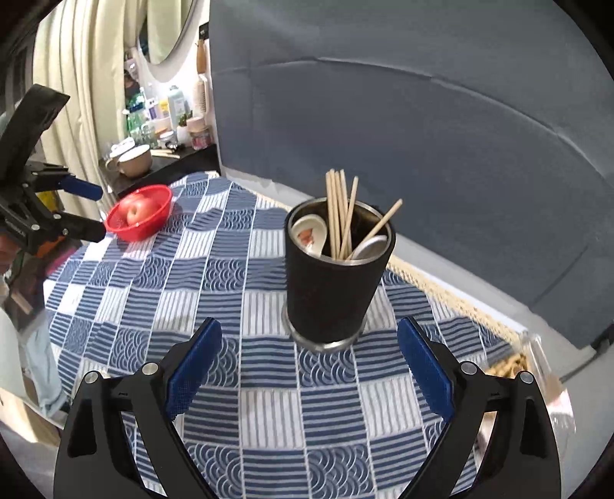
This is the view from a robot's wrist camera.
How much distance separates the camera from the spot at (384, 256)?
19.5 cm
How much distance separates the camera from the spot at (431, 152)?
31.5 cm
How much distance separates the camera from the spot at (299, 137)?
46.2 cm
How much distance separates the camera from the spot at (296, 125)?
44.7 cm
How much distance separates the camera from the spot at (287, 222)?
22.5 cm
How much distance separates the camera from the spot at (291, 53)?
33.9 cm
